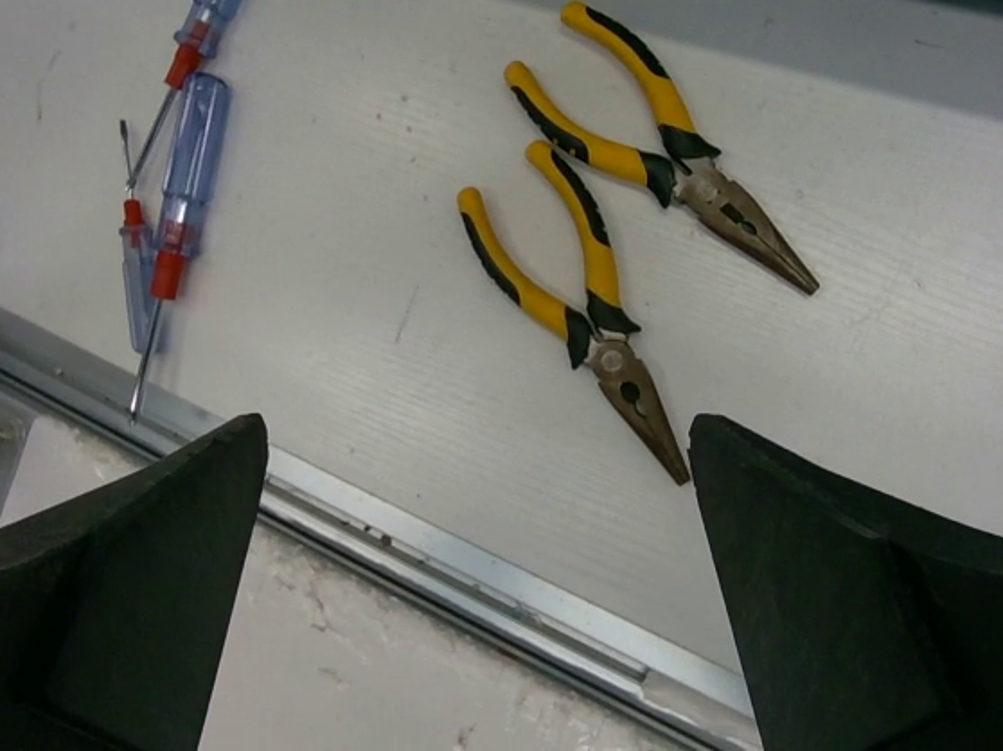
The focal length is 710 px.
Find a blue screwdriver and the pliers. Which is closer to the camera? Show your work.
Blue screwdriver: pixel (200, 126), depth ≈ 36.4 cm
Pliers: pixel (683, 175), depth ≈ 29.8 cm
Comparison: 29.8 < 36.4
Answer: pliers
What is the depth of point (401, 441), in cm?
33.7
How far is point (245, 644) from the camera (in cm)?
34.7
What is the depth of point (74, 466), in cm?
38.2
